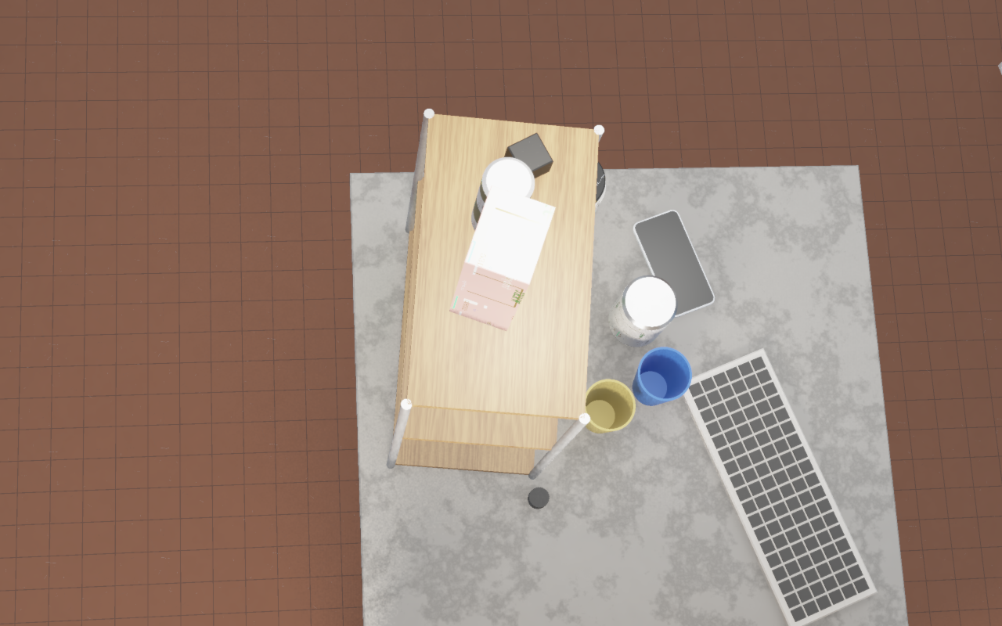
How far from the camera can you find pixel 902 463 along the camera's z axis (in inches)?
121.05

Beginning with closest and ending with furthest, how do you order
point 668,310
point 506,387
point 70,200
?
point 506,387 < point 668,310 < point 70,200

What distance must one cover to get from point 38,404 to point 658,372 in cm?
133.1

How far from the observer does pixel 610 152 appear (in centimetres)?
316.3

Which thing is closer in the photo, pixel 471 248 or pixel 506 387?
pixel 471 248

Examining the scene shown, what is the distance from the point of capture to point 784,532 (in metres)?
2.098

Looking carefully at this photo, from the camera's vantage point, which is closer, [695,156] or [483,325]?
[483,325]

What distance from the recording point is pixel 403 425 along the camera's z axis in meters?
1.744

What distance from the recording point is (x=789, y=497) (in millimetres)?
2110

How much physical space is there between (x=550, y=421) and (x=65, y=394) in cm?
136.6

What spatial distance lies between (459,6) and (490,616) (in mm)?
1539

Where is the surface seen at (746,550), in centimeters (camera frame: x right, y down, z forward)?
(32.6, 31.6, 210.1)

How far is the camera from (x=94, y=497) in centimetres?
289.9

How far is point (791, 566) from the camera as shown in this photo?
2.085 meters

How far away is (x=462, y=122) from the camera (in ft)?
5.671

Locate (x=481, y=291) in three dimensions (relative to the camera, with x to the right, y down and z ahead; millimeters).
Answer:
(-20, -21, 1563)

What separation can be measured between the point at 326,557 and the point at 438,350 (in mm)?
1342
